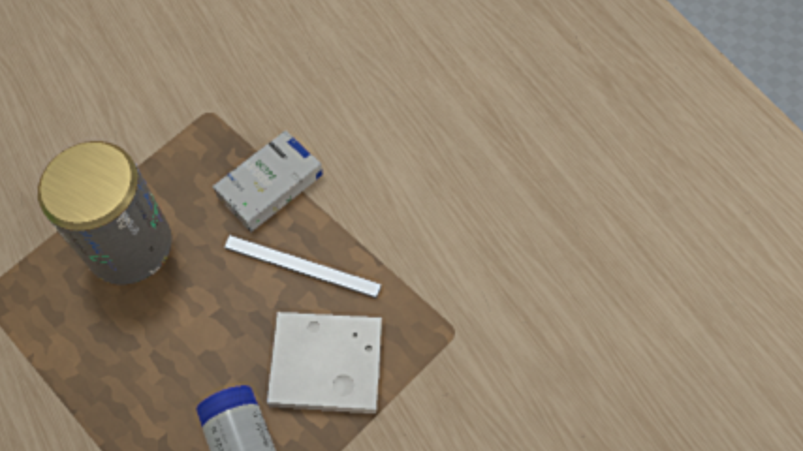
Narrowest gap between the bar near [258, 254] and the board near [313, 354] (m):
0.020 metres
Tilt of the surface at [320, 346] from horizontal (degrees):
0 degrees
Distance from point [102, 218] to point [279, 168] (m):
0.168 metres
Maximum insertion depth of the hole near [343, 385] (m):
0.003 metres
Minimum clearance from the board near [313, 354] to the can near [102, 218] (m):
0.108 metres
